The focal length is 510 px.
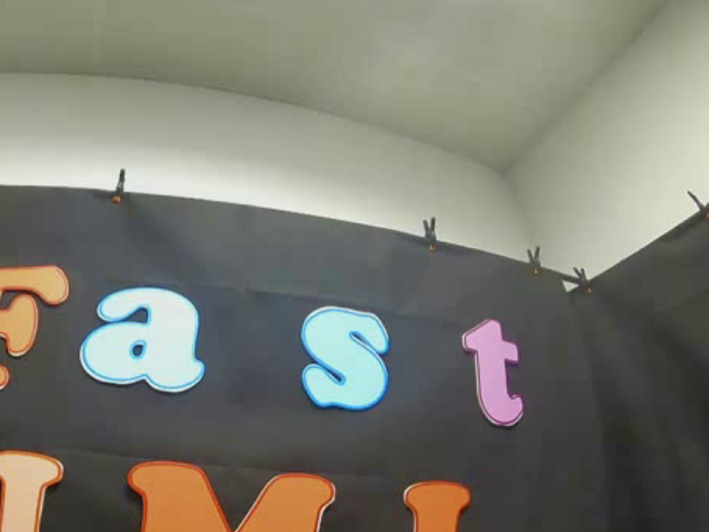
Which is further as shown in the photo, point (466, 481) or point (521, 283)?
point (521, 283)

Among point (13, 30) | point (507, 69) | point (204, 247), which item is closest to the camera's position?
point (204, 247)

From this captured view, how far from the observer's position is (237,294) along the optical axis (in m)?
0.94

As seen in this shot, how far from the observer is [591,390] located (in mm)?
974

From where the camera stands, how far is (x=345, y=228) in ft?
3.79

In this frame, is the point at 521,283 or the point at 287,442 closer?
the point at 287,442

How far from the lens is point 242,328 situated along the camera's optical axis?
0.90m

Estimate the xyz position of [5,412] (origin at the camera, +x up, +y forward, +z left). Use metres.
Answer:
(-0.256, 0.625, 0.558)

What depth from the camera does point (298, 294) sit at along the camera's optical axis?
0.99 meters

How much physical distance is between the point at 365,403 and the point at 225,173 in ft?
4.65

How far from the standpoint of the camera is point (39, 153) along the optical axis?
1.62 m

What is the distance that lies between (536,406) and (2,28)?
100.60 inches

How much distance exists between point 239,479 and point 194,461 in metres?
0.08

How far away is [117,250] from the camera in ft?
2.98

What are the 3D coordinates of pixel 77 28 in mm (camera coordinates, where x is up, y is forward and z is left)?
(1338, 1827, 1081)

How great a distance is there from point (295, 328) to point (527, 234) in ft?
6.82

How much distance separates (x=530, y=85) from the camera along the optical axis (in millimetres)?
2485

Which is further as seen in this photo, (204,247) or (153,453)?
(204,247)

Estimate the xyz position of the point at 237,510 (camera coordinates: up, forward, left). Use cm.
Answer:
(-43.5, 68.1, 16.5)

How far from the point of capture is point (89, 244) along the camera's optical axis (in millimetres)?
893

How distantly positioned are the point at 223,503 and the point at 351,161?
6.452ft

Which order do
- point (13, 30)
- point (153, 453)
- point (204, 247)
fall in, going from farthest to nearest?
1. point (13, 30)
2. point (204, 247)
3. point (153, 453)

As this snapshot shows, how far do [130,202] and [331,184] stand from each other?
4.237 feet
